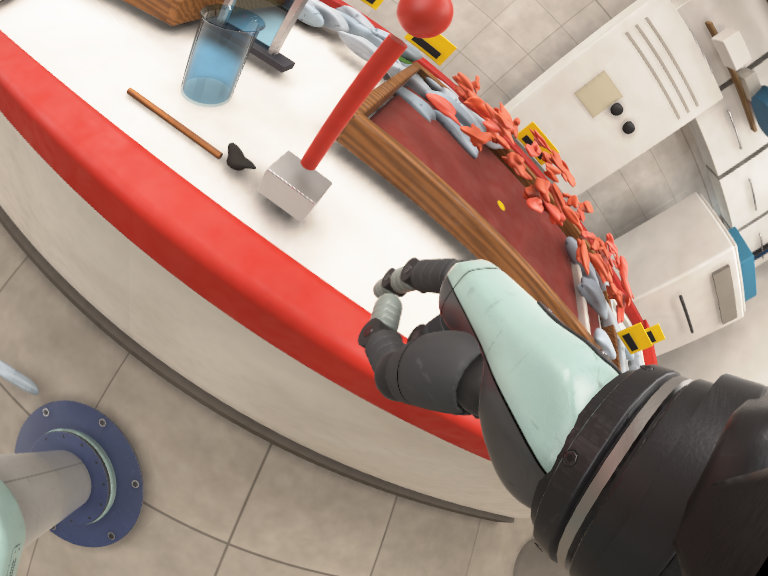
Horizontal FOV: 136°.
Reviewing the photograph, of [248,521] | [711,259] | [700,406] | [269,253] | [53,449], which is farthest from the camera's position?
[711,259]

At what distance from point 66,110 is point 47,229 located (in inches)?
21.40

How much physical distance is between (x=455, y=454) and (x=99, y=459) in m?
0.951

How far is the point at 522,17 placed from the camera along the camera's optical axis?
4.276 ft

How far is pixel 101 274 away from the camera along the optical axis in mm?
482

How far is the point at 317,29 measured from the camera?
699 millimetres

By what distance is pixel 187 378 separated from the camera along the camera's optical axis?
0.845 meters

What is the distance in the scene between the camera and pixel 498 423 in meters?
0.074

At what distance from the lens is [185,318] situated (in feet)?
1.491

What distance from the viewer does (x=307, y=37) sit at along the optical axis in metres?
0.644

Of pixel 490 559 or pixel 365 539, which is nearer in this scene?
pixel 365 539

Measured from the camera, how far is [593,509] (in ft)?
0.142

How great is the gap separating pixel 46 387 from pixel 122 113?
3.247ft

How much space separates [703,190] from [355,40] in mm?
2648

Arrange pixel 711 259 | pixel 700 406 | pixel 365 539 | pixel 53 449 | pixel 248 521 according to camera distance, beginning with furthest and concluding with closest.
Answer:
pixel 711 259, pixel 365 539, pixel 248 521, pixel 53 449, pixel 700 406

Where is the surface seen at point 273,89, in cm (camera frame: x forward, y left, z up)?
(48.2, 19.7, 35.5)

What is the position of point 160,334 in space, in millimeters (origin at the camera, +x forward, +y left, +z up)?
(595, 494, -103)

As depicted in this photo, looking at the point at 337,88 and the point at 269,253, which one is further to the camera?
the point at 337,88

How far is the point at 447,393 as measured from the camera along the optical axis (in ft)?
0.316

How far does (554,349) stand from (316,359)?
249 millimetres

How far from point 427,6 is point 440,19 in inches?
0.56

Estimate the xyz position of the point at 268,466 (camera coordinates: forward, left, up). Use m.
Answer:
(0.985, 0.411, -0.635)

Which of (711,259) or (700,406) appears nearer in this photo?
(700,406)
